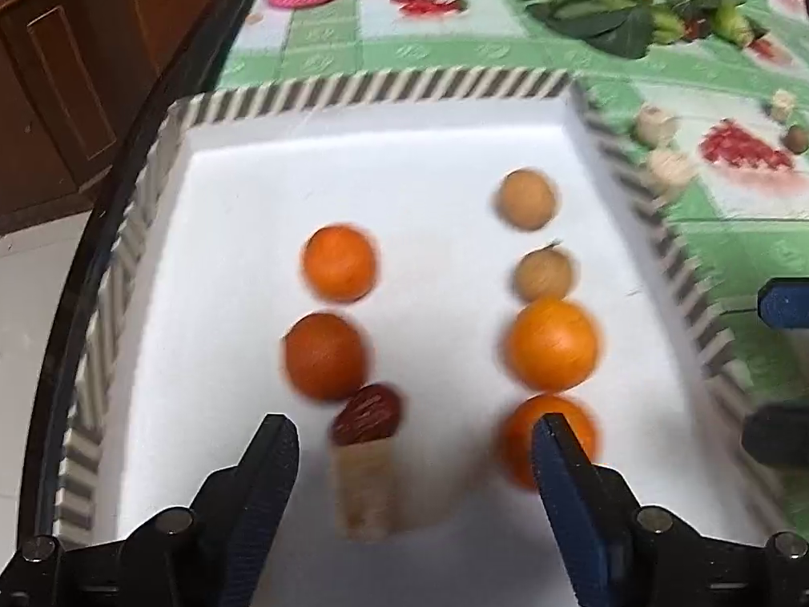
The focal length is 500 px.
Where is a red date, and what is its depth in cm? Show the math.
Position in the image: (368, 414)
Opposite edges: (335, 420), (402, 408)
Apparent size = √((402 − 335)² + (420 − 408)²) = 68 px
Physical size ≈ 2.2 cm
Distance from the camera = focal length × physical size / apparent size = 500 × 2.2 / 68 = 16.2 cm
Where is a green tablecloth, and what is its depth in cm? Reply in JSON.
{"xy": [742, 244], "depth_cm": 22.7}
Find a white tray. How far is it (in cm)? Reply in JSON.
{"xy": [214, 220], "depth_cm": 22.7}
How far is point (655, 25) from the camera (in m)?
0.35
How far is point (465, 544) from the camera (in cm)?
14.6
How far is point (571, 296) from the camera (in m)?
0.20
